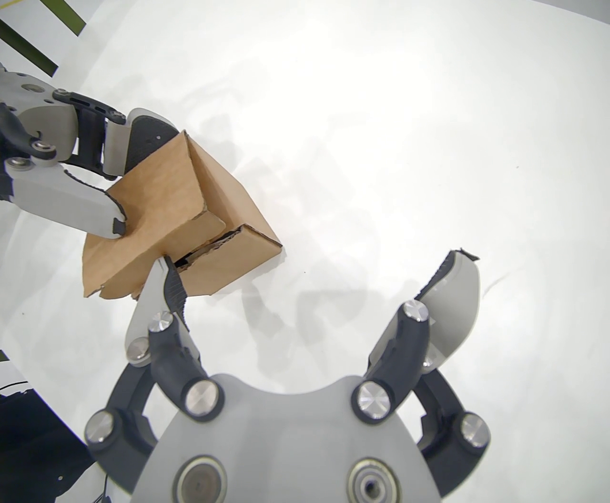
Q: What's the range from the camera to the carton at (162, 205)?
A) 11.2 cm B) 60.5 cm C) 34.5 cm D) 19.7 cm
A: A
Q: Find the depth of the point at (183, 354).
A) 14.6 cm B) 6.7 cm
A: B
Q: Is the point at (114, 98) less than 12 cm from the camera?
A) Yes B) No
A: B
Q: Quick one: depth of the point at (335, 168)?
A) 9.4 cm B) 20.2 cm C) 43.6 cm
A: B
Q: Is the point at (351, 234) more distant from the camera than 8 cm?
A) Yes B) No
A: A
